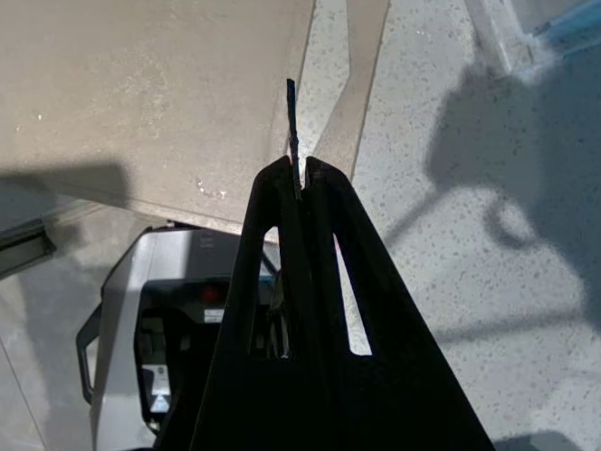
how far between the spot at column 500, row 352 and the spot at column 440, row 300
A: 38 mm
B: 26 mm
C: 18 mm
D: 56 mm
D
Which is farther from the spot the photo was taken from, the spot at column 440, row 300 or the spot at column 502, row 35?
A: the spot at column 440, row 300
B: the spot at column 502, row 35
A
Could you estimate how far the spot at column 4, row 88 is from the camera?
A: 753 mm
B: 416 mm
B
Compute the depth of the spot at column 500, row 352 in camera coordinates.
A: 422 mm
B: 736 mm
A
The spot at column 141, row 371 or the spot at column 243, row 28: which one is nearer the camera?
A: the spot at column 141, row 371
B: the spot at column 243, row 28
B
